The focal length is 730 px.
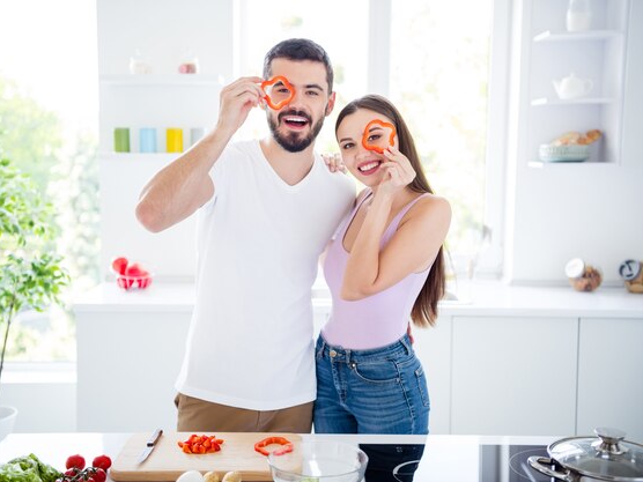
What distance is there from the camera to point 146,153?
3.27 meters

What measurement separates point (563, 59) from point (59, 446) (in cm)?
287

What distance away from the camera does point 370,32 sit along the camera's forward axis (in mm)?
3575

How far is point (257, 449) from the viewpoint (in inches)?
56.0

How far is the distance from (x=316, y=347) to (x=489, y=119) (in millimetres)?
2085

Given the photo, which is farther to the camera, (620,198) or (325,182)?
(620,198)

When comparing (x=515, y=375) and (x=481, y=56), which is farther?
(x=481, y=56)

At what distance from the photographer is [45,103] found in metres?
3.68

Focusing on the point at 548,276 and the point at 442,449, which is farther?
the point at 548,276

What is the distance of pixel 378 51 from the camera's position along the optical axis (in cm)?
359

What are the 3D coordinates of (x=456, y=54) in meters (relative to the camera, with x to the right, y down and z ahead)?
(0.67, -0.92, 3.63)

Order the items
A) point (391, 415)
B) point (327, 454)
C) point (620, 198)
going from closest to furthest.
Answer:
1. point (327, 454)
2. point (391, 415)
3. point (620, 198)

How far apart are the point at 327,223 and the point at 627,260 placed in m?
2.00

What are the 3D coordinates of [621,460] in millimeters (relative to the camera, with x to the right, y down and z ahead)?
(493, 361, 1207)

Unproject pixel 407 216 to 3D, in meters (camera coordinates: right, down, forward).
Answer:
(0.22, -0.06, 1.91)

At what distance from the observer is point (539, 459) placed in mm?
1341

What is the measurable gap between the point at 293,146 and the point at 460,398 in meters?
1.50

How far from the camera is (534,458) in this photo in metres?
1.36

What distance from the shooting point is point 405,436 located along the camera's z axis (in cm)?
156

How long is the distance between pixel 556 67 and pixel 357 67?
0.95 meters

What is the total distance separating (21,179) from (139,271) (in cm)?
65

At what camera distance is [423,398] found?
185 cm

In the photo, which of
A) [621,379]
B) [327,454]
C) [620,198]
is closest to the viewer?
[327,454]
